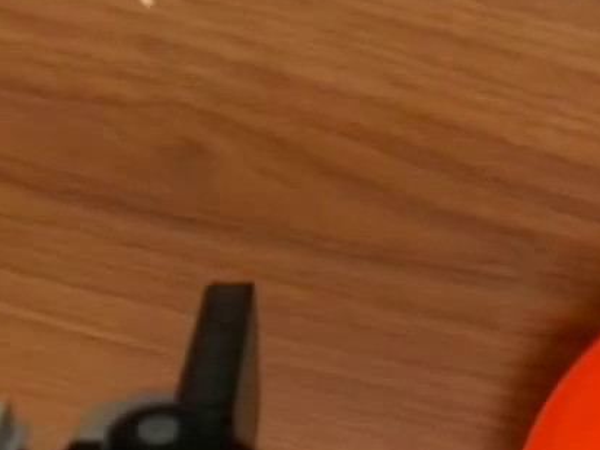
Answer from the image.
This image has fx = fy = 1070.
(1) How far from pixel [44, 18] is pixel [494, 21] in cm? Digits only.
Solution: 14.5
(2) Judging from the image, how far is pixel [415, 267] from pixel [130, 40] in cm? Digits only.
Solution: 12.1
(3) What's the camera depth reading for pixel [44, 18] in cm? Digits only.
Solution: 34.9
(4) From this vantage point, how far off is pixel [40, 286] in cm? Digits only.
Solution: 37.5
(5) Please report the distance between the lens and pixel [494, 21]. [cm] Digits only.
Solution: 33.9
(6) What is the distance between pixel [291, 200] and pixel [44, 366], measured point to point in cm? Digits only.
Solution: 10.8
